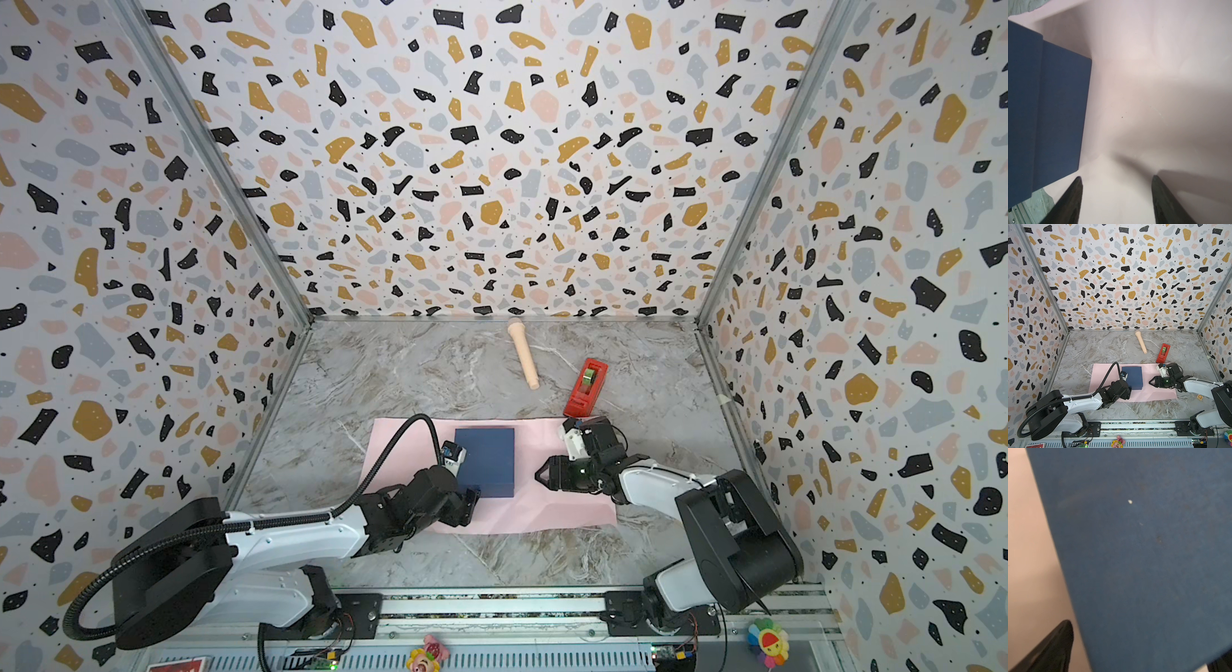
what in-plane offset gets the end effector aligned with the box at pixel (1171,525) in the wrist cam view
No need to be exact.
2 centimetres to the right and 6 centimetres up.

